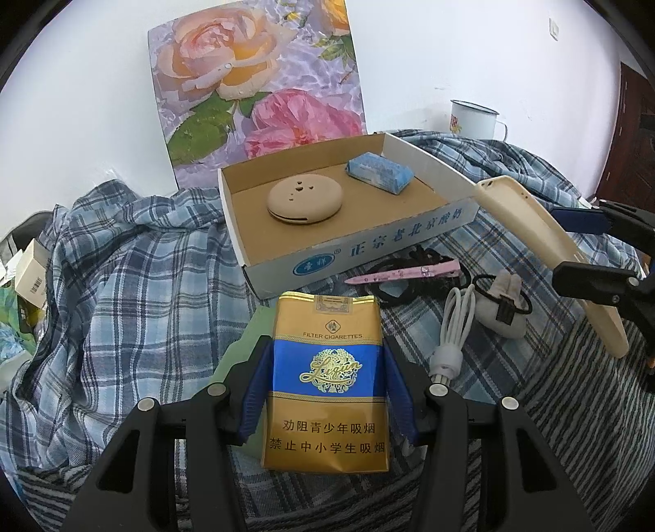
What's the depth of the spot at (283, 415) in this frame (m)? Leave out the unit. 0.088
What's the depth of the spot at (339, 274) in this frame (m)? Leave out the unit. 0.195
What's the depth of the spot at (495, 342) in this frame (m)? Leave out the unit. 0.146
